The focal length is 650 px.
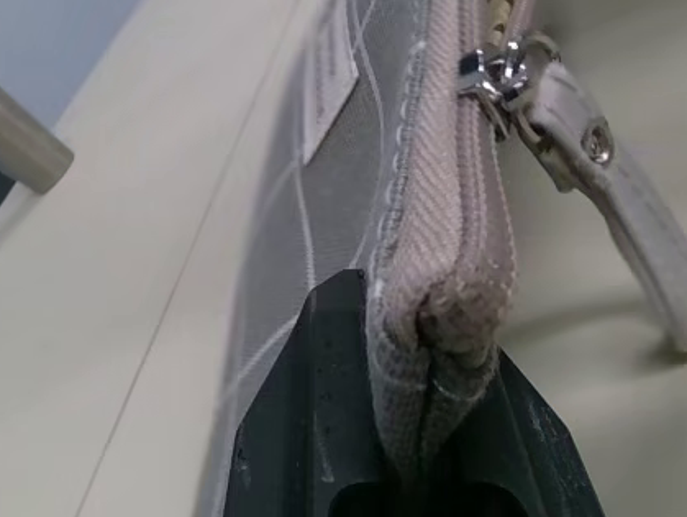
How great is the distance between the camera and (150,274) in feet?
0.980

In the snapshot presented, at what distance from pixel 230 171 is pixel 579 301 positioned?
8.27 inches

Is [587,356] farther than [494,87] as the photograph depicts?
Yes

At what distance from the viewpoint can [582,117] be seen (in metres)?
0.082

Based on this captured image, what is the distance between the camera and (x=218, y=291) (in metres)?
0.238

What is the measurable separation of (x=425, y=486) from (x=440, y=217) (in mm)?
27

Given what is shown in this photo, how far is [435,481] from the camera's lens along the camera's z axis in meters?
0.066

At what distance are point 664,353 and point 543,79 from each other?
0.060m

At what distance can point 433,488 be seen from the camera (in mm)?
66

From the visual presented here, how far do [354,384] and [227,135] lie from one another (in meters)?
0.289

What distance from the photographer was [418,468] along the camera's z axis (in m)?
0.065

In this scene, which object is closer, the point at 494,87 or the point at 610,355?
the point at 494,87

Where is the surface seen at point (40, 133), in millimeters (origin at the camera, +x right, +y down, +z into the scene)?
(-247, -102, 516)

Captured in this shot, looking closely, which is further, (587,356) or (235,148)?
(235,148)

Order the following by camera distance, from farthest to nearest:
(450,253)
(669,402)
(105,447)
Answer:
(105,447)
(669,402)
(450,253)

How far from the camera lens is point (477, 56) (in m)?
0.081

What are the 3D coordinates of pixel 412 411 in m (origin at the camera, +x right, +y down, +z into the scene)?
(0.007, 0.014, 0.063)

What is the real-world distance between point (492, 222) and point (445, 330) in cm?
1.2

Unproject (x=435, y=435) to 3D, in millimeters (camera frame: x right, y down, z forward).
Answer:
(9, 17, 64)

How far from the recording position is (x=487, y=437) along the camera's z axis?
6.4 centimetres

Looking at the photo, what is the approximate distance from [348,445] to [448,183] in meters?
0.028

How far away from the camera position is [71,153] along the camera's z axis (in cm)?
53.8

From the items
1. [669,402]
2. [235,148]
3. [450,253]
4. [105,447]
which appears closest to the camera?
[450,253]
